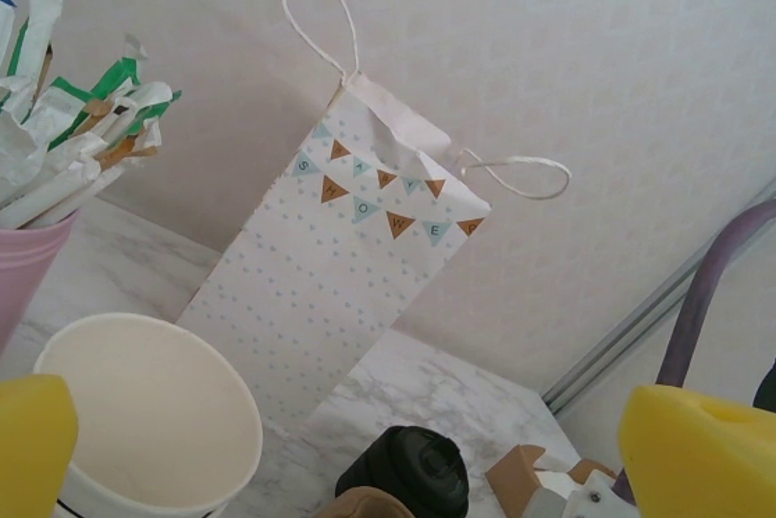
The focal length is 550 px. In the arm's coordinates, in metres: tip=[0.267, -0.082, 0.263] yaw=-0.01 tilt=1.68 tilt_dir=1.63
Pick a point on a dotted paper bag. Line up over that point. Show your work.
Dotted paper bag: at (365, 216)
Going straight down, the gripper lands: below the image
Offset right in the image ~ 0.035 m
Offset up in the image ~ 0.231 m
Image right, in the arm's axes = (cos(yaw), sin(yaw)) = (cos(-0.01), sin(-0.01)) = (1.000, -0.010)
Image up, in the arm's axes = (-sin(yaw), cos(yaw)) = (0.010, 1.000)
Move = offset right * image right + offset up * image up = 0.035 * (1.000, -0.010) + 0.231 * (0.010, 1.000) = (0.037, 0.231) m
New position = tip + move = (0.267, -0.082) + (0.037, 0.231) = (0.304, 0.149) m
Length of the move = sqrt(0.037**2 + 0.231**2) = 0.234 m
Lined up already (within 0.02 m)? 0.234 >= 0.02, so no
